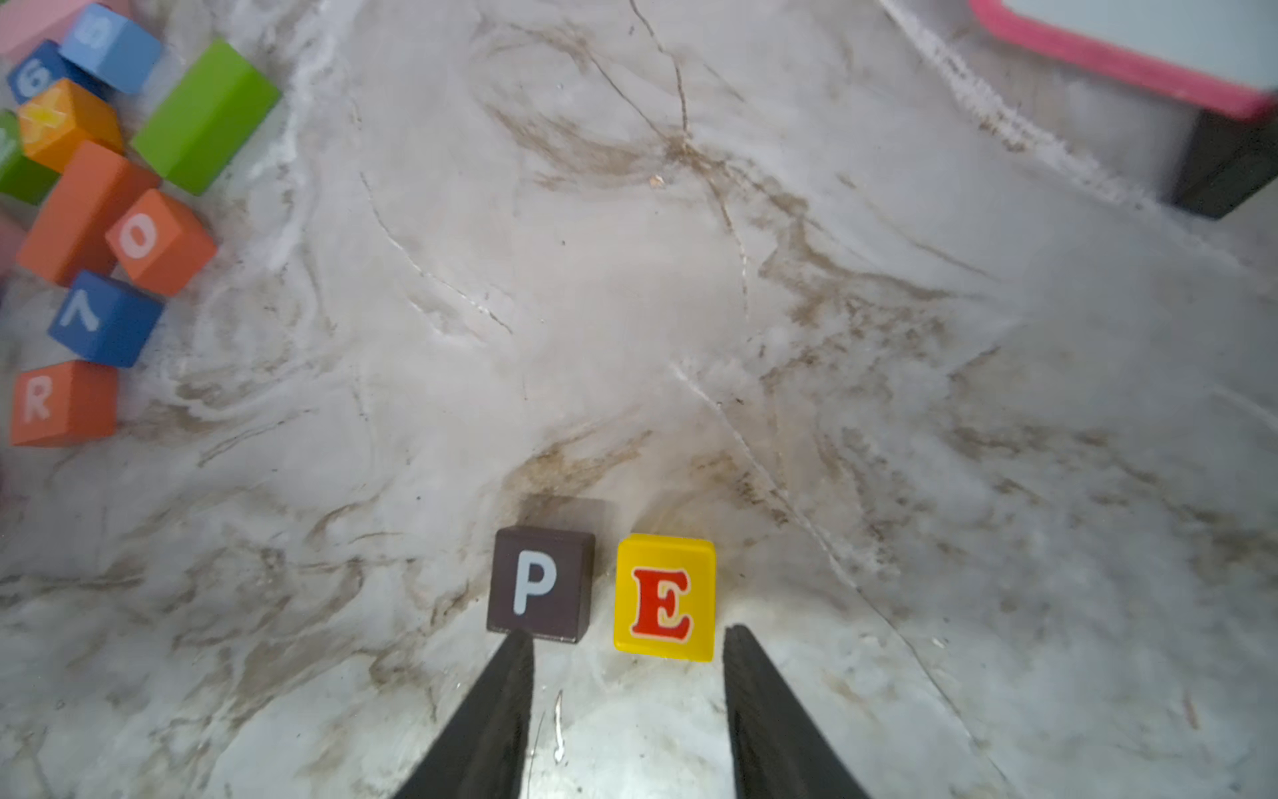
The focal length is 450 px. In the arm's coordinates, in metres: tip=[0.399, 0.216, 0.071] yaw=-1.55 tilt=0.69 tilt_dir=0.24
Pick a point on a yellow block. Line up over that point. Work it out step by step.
Yellow block: pixel (663, 614)
Going straight down, the gripper lands at: (654, 614)
Gap right in the image ≈ 0.003 m
Gap up in the image ≈ 0.000 m
Image right, in the arm's axes = (cos(yaw), sin(yaw)) = (cos(-1.55), sin(-1.55)) = (0.021, -1.000)
Image up, in the arm's axes = (-sin(yaw), cos(yaw)) = (1.000, 0.021)
Move = gap right × image right + gap up × image up = 0.003 × (0.021, -1.000) + 0.000 × (1.000, 0.021) = (0.000, -0.003) m
Goal = tip + move = (0.399, 0.216) + (0.000, -0.003) = (0.399, 0.213) m
Distance to move = √(0.000² + (-0.003)²) = 0.003 m
Lined up before moving (within 0.02 m)? 0.003 < 0.02, so yes
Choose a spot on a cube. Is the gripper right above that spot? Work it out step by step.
Cube: pixel (543, 561)
Going straight down, the gripper lands at: (654, 614)
Gap right in the image ≈ -0.035 m
Gap up in the image ≈ 0.012 m
Image right, in the arm's axes = (cos(yaw), sin(yaw)) = (cos(-1.55), sin(-1.55)) = (0.021, -1.000)
Image up, in the arm's axes = (-sin(yaw), cos(yaw)) = (1.000, 0.021)
Move = gap right × image right + gap up × image up = -0.035 × (0.021, -1.000) + 0.012 × (1.000, 0.021) = (0.011, 0.035) m
Goal = tip + move = (0.399, 0.216) + (0.011, 0.035) = (0.410, 0.251) m
Distance to move = √(0.011² + 0.035²) = 0.037 m
Lined up (within 0.02 m)? 0.037 ≥ 0.02, so no
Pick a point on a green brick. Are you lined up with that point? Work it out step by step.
Green brick: pixel (223, 98)
Going straight down, the gripper lands at: (654, 614)
Gap right in the image ≈ -0.184 m
Gap up in the image ≈ 0.185 m
Image right, in the arm's axes = (cos(yaw), sin(yaw)) = (cos(-1.55), sin(-1.55)) = (0.021, -1.000)
Image up, in the arm's axes = (-sin(yaw), cos(yaw)) = (1.000, 0.021)
Move = gap right × image right + gap up × image up = -0.184 × (0.021, -1.000) + 0.185 × (1.000, 0.021) = (0.181, 0.188) m
Goal = tip + move = (0.399, 0.216) + (0.181, 0.188) = (0.580, 0.404) m
Distance to move = √(0.181² + 0.188²) = 0.261 m
Lined up (within 0.02 m)? 0.261 ≥ 0.02, so no
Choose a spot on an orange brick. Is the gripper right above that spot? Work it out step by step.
Orange brick: pixel (162, 242)
Going straight down, the gripper lands at: (654, 614)
Gap right in the image ≈ -0.203 m
Gap up in the image ≈ 0.124 m
Image right, in the arm's axes = (cos(yaw), sin(yaw)) = (cos(-1.55), sin(-1.55)) = (0.021, -1.000)
Image up, in the arm's axes = (-sin(yaw), cos(yaw)) = (1.000, 0.021)
Move = gap right × image right + gap up × image up = -0.203 × (0.021, -1.000) + 0.124 × (1.000, 0.021) = (0.120, 0.206) m
Goal = tip + move = (0.399, 0.216) + (0.120, 0.206) = (0.519, 0.422) m
Distance to move = √(0.120² + 0.206²) = 0.238 m
Lined up (within 0.02 m)? 0.238 ≥ 0.02, so no
